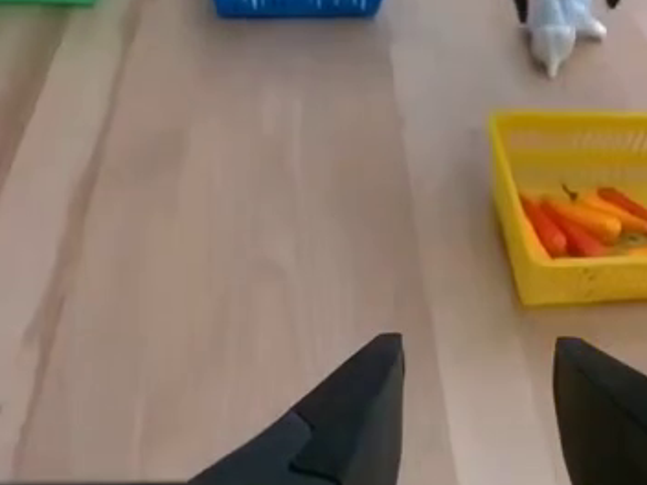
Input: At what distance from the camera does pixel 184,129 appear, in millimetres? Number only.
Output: 404
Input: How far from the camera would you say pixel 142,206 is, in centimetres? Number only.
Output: 36.3
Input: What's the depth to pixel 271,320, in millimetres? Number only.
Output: 316
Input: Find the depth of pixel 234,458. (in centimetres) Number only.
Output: 6.5
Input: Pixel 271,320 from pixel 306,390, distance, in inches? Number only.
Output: 1.7
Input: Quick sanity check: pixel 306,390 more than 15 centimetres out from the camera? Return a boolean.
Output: True
